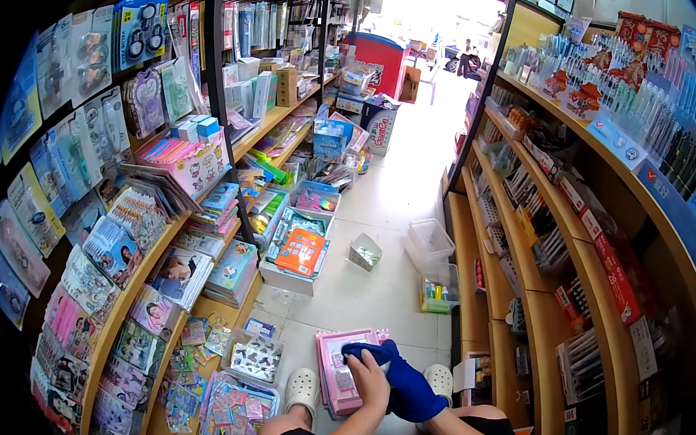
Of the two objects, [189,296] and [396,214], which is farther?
[396,214]

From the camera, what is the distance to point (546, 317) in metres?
0.455

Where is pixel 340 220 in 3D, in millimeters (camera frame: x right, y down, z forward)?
(-43, 15, 1422)

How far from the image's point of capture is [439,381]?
71.1 cm

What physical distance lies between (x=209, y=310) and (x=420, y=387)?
0.805 m

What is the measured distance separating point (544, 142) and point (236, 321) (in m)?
1.250

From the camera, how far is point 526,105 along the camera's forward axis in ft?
3.000

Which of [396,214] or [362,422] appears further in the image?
[396,214]

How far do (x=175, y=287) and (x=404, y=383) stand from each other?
1.944ft

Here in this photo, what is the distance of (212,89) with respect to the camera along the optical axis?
0.508 meters

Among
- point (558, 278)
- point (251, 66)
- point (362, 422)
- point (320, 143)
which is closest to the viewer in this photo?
point (362, 422)

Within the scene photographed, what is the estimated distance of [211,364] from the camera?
669 mm

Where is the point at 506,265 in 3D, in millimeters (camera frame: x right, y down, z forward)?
(572, 175, 780)

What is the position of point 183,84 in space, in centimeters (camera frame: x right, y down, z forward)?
(-41.6, -32.6, 46.4)

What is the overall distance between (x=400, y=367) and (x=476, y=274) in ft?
2.552

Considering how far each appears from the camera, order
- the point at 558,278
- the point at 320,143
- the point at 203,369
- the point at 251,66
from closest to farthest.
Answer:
the point at 558,278 < the point at 203,369 < the point at 251,66 < the point at 320,143

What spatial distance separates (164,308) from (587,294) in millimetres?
924

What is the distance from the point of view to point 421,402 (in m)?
0.320

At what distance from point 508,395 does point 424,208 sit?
128.2cm

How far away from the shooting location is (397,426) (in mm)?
618

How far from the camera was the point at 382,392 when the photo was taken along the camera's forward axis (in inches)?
13.37

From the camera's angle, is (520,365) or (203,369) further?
(203,369)

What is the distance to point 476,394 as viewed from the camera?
0.608m
